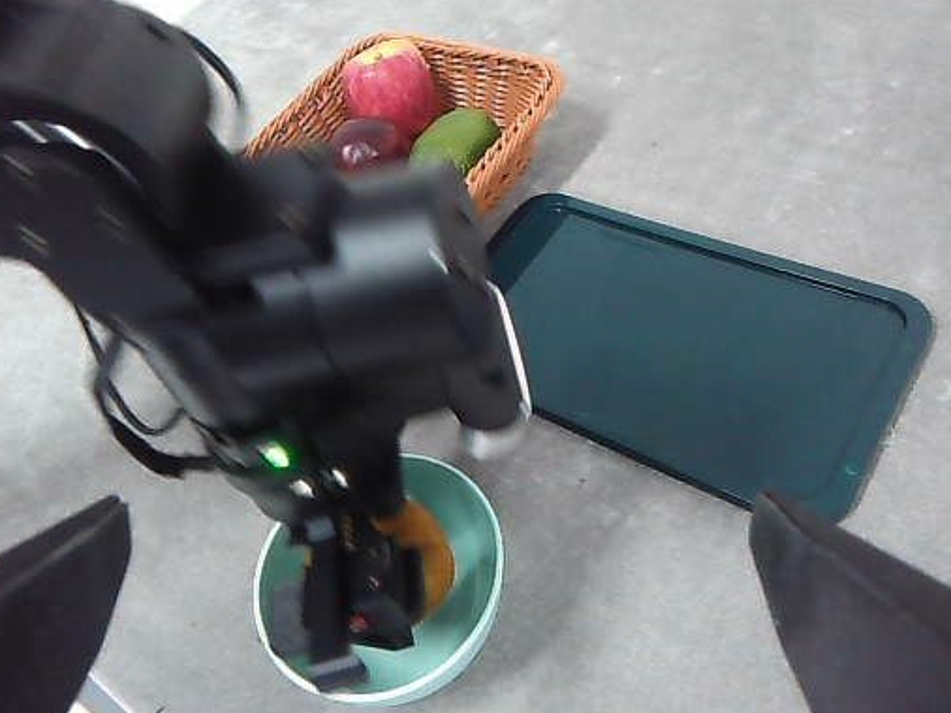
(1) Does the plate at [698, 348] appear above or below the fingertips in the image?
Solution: Above
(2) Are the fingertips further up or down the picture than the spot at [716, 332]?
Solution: Down
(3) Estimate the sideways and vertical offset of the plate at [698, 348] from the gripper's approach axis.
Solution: Right: 5.9 in / down: 4.8 in
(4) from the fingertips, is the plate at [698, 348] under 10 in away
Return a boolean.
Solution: False
